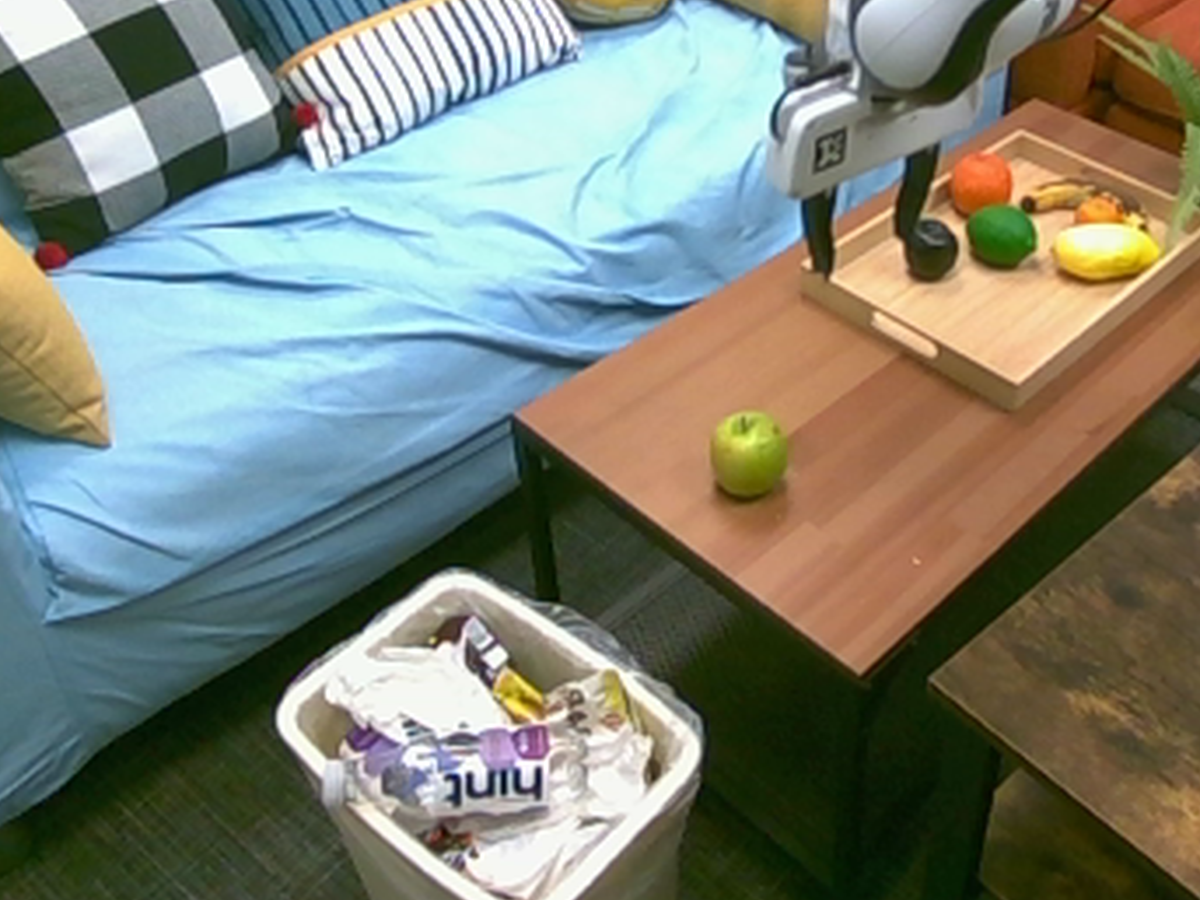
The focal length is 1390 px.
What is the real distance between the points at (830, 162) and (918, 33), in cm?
20.6
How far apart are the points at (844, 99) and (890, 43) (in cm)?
15.7
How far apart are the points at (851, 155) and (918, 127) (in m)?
0.07
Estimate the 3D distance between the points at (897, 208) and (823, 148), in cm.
15.3
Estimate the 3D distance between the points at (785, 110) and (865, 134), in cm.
8.0
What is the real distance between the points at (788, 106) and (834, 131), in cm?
4.6
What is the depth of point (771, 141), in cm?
103.6
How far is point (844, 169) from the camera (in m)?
1.07
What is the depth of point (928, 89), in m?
0.88
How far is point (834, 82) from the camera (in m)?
1.03
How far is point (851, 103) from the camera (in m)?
1.03
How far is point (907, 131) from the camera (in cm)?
109.3
